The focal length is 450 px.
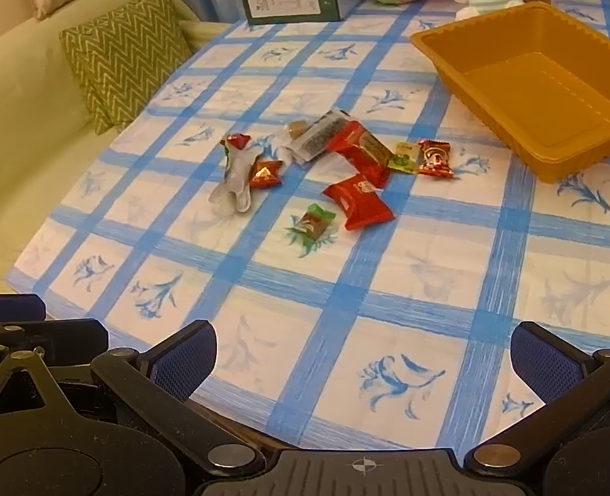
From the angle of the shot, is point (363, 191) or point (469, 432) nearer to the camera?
point (469, 432)

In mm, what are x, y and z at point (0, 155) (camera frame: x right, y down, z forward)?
(-994, -271, 1203)

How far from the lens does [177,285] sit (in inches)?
16.66

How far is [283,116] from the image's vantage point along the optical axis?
56.4 cm

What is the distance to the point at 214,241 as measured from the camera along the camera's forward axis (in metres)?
0.449

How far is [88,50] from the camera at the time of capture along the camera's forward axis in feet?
3.960

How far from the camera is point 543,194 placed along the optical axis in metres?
0.373

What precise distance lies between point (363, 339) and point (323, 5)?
2.016 feet

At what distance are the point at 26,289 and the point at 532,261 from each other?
0.550 meters

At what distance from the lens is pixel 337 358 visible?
33.2 cm

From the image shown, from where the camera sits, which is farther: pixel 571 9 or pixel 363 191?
pixel 571 9

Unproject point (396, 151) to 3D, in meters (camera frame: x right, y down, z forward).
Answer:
(0.091, -0.097, 0.443)

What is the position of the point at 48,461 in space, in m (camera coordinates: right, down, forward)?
(-0.038, 0.031, 0.054)

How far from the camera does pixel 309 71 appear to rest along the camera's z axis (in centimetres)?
62.0

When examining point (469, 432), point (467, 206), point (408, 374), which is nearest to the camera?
point (469, 432)

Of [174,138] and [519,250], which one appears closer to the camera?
[519,250]

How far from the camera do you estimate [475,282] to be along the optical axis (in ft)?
1.109

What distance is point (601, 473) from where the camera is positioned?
46mm

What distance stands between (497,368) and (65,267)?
1.534 feet

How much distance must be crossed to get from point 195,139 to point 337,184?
0.257 metres

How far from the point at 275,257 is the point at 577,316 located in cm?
26.1

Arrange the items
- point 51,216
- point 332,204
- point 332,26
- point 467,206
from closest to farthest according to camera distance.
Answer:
point 467,206
point 332,204
point 51,216
point 332,26

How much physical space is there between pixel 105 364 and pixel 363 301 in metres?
0.287
